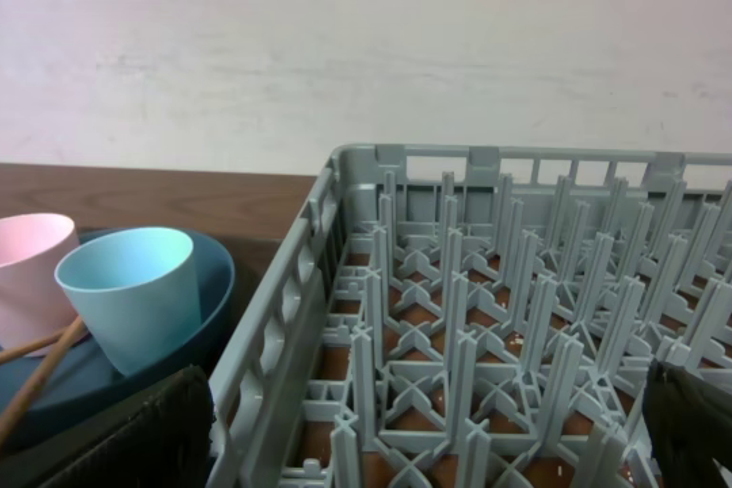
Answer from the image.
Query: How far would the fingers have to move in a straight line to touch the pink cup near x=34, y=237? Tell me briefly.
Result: The pink cup near x=34, y=237 sits 348 mm from the gripper's fingertips.
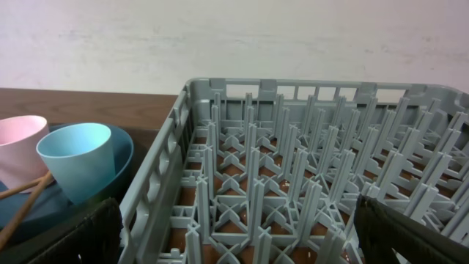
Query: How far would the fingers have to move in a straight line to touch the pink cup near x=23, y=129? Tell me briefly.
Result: The pink cup near x=23, y=129 sits 349 mm from the gripper's fingertips.
